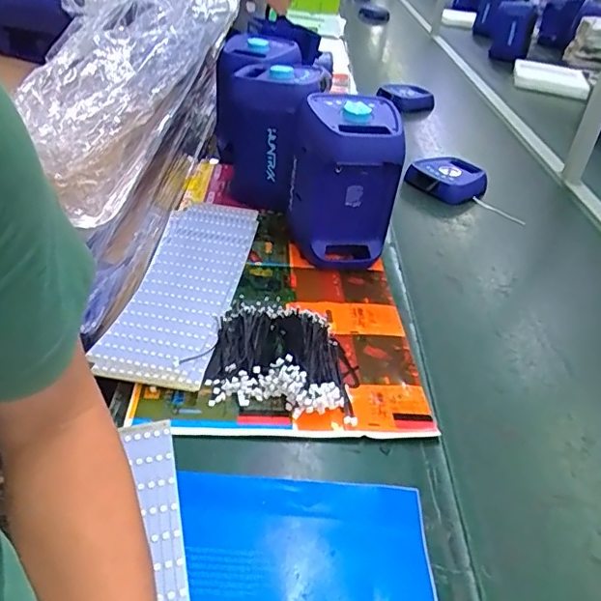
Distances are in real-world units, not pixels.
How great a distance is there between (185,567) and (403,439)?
0.276 metres

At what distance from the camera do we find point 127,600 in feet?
1.053

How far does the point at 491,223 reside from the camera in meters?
1.137

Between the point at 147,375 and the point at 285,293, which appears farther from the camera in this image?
the point at 285,293

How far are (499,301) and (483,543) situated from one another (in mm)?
442

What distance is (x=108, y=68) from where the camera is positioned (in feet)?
1.860

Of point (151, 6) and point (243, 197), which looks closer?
point (151, 6)

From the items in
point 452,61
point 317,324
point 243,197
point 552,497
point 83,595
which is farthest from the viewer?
point 452,61

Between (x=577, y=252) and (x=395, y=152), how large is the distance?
0.544m

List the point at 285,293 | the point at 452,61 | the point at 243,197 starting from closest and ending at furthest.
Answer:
the point at 285,293 → the point at 243,197 → the point at 452,61

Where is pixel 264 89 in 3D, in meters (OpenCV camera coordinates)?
(-0.059, -0.344, 0.881)

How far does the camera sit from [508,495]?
23.72 inches

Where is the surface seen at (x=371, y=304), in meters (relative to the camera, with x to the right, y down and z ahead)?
(0.108, 0.007, 0.821)

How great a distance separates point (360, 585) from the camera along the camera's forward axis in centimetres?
49.8

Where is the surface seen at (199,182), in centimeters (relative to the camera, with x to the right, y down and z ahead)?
(-20.2, -23.7, 108.4)

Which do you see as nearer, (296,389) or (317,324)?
(296,389)

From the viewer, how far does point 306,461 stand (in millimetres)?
597

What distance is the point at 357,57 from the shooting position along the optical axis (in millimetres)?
2426

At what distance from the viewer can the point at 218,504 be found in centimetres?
54.1

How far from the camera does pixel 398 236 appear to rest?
40.24 inches

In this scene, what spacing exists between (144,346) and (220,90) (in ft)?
1.921

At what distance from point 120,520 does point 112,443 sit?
0.048 m

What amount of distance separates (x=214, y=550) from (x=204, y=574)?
2.2cm
